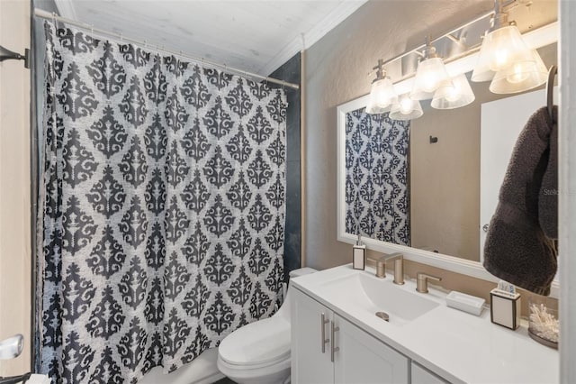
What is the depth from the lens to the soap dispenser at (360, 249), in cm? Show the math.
Opposite edges: (359, 233), (359, 270)
Physical size parallel to the image plane: about 20.1 cm
Size in the image = 270 - 233 = 37 px
Focal length: about 250 px
Depth = focal length * physical size / size in the image = 250 * 20.1 / 37 = 135.8 cm
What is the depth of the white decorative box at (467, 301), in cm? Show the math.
Opposite edges: (446, 296), (483, 308)
Physical size parallel to the image plane: about 14.6 cm
Size in the image = sqrt((483 - 446)^2 + (308 - 296)^2) = 39 px
Depth = focal length * physical size / size in the image = 250 * 14.6 / 39 = 93.6 cm
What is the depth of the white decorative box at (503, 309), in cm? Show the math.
Opposite edges: (505, 290), (505, 327)
Physical size parallel to the image plane: about 12.2 cm
Size in the image = 327 - 290 = 37 px
Depth = focal length * physical size / size in the image = 250 * 12.2 / 37 = 82.4 cm
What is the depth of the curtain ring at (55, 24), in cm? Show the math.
Opposite edges: (54, 11), (56, 31)
Physical size parallel to the image plane: about 9.4 cm
Size in the image = sqrt((56 - 54)^2 + (31 - 11)^2) = 20 px
Depth = focal length * physical size / size in the image = 250 * 9.4 / 20 = 117.5 cm
